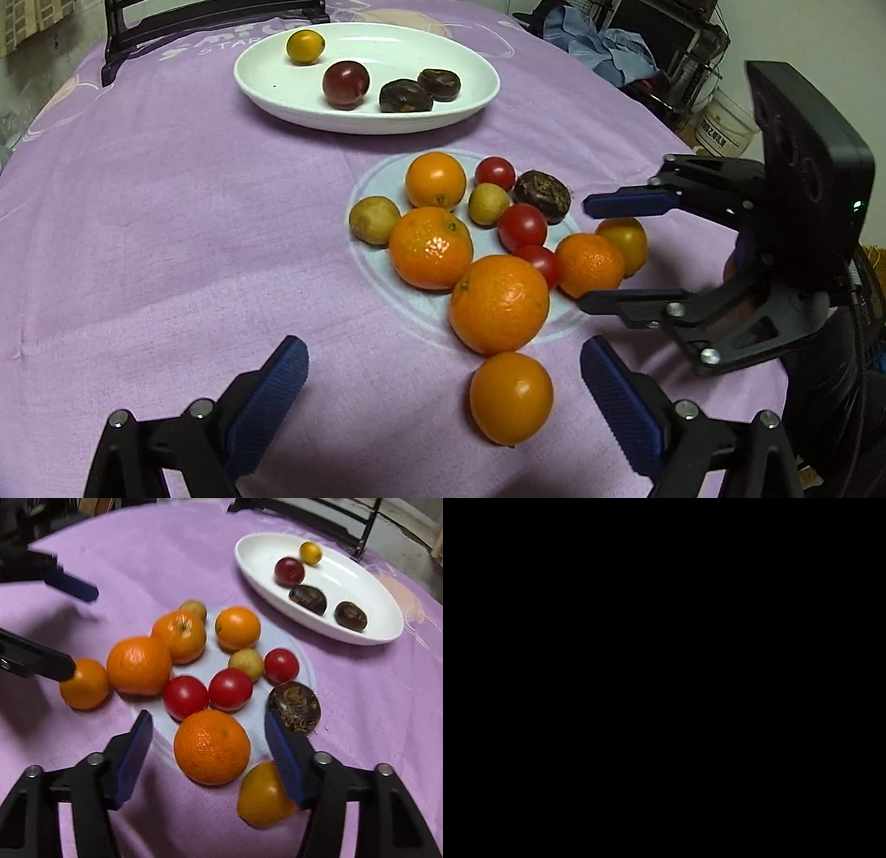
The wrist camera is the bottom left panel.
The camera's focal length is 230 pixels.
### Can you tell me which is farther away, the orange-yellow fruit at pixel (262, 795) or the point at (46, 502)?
the point at (46, 502)

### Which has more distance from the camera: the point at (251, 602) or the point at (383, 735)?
the point at (251, 602)

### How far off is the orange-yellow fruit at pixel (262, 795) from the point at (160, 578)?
9.7 in

